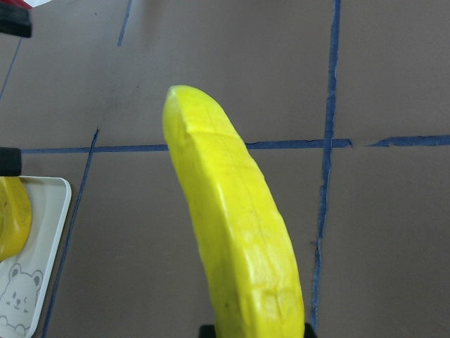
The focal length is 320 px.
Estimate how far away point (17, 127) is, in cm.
71.4
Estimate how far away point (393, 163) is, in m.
0.324
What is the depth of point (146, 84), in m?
0.543
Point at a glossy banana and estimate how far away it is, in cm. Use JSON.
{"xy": [247, 256], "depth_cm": 11.5}
